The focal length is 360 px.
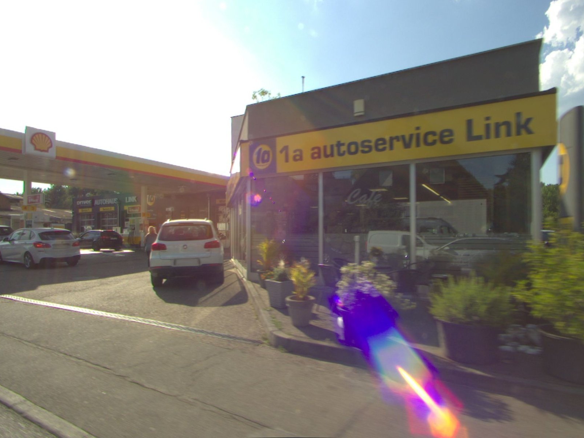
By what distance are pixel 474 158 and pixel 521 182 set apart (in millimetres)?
837

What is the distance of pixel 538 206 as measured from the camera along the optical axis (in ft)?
19.6

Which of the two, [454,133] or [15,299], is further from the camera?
[15,299]

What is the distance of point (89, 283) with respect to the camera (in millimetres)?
9663

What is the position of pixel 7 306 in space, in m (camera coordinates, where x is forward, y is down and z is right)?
(6.75, 1.59, -5.40)

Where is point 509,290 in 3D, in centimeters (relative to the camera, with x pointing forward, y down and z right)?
(434, 84, 264)

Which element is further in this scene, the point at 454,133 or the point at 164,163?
the point at 164,163

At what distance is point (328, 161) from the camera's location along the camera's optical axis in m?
7.52

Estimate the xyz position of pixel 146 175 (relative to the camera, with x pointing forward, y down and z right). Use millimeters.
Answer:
(22808, -2638, -9242)

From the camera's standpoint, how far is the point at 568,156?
403cm

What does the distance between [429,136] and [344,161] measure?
1.68 meters

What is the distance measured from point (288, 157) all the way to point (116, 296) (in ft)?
15.8

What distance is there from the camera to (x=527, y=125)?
5777mm

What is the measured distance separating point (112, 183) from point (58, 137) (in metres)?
10.0

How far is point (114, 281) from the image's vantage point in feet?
32.7

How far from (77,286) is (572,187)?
33.5 feet

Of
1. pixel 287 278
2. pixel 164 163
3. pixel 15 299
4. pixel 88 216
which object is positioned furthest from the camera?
pixel 88 216

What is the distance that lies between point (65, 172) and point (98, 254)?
5.32 metres

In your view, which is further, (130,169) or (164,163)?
(164,163)

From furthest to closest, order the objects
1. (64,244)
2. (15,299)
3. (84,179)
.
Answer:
(84,179), (64,244), (15,299)

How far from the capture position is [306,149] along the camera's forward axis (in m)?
7.76

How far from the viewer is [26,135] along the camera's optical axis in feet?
51.6

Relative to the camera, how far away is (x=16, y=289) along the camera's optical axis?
29.1 feet
